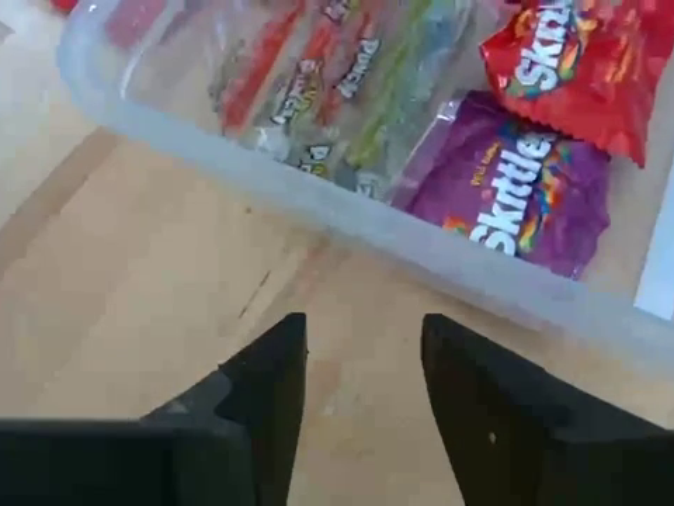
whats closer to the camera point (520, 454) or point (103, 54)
point (520, 454)
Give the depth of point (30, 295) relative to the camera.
about 0.165m
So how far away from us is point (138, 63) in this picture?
about 0.200m
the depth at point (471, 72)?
about 0.195m
